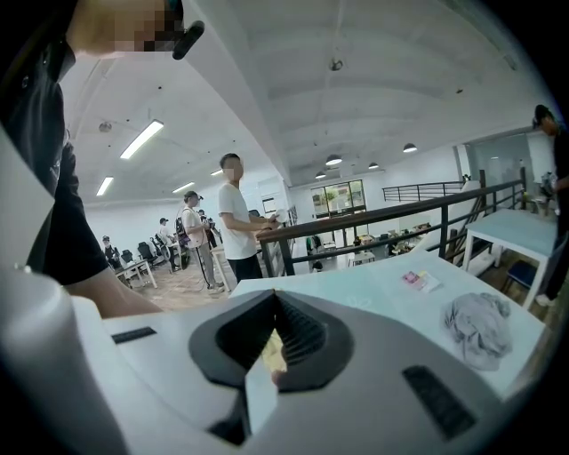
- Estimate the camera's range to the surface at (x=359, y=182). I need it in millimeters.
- 5633 millimeters.
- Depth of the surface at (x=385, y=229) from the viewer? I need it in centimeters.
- 639.5 centimeters.
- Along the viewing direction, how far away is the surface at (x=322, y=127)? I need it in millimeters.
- 3663 millimeters.
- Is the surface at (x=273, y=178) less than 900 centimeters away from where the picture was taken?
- Yes.
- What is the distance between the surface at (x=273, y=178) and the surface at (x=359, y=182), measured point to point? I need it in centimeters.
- 409.8 centimeters.
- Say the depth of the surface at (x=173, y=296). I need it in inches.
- 83.6 inches.
